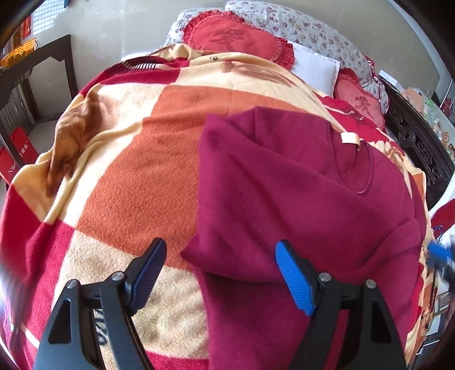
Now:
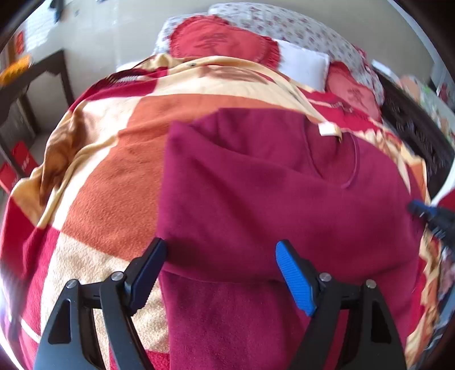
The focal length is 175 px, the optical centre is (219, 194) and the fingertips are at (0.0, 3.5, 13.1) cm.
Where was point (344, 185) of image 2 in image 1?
[361, 192]
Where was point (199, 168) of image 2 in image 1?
[237, 165]
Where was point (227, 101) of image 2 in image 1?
[257, 100]
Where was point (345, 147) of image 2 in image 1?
[362, 155]
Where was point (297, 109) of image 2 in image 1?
[319, 114]
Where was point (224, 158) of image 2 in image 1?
[263, 158]
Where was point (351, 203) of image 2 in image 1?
[366, 210]
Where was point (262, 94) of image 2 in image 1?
[288, 96]
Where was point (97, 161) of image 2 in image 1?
[118, 149]
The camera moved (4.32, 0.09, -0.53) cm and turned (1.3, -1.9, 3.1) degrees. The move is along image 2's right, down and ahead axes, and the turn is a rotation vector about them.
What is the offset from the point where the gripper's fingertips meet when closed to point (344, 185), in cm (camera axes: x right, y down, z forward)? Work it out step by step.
Match in image 1: (361, 192)
Lens distortion: too large to triangulate
Depth by eye ≈ 18.7 cm
Right of the camera ≈ 16.5 cm
Down from the camera ≈ -1.2 cm
From the fingertips = (right, down, depth) - fingertips = (16.5, -1.2, 18.7) - (0.0, 3.5, 13.1) = (16.5, -4.7, 5.6) cm
Between the fingers? no
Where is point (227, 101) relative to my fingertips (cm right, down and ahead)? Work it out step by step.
Match in image 1: (257, 100)
Lens distortion: too large to triangulate
Depth by eye ≈ 22.5 cm
Right of the camera ≈ 1.0 cm
Down from the camera ≈ -13.3 cm
From the fingertips = (right, down, depth) - fingertips = (1.0, -13.3, 22.5) - (0.0, 3.5, 13.1) = (1.0, -16.8, 9.4) cm
Between the fingers? no
